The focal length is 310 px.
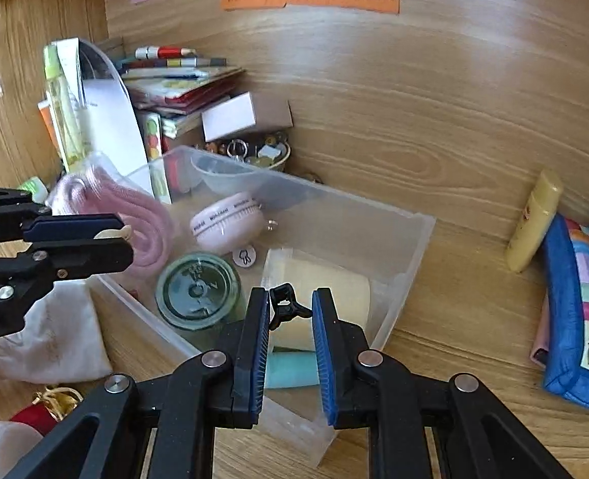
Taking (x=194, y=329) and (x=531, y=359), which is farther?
(x=531, y=359)

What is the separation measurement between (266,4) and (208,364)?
34.6 centimetres

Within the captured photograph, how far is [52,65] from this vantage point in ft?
0.860

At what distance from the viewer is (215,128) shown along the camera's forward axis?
310 millimetres

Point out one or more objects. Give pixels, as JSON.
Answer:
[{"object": "black clip", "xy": [284, 305]}, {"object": "bin", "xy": [414, 249]}]

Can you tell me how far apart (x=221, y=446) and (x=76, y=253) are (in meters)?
0.138

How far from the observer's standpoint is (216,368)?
2.99 inches

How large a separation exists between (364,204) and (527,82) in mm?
198

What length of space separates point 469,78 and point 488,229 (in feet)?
0.535

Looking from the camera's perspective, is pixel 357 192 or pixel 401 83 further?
pixel 357 192

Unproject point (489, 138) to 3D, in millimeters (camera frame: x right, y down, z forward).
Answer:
(190, -94, 251)

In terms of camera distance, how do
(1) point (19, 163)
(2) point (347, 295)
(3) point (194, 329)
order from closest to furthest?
(3) point (194, 329) → (2) point (347, 295) → (1) point (19, 163)

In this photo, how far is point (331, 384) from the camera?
0.247 ft

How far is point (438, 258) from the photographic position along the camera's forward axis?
28.5 centimetres

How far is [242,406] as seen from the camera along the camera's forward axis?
6.7 centimetres

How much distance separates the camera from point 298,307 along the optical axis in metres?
0.123

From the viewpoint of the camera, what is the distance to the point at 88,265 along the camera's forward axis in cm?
12.3

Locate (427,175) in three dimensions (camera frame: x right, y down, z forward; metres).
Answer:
(0.140, -0.066, 0.307)
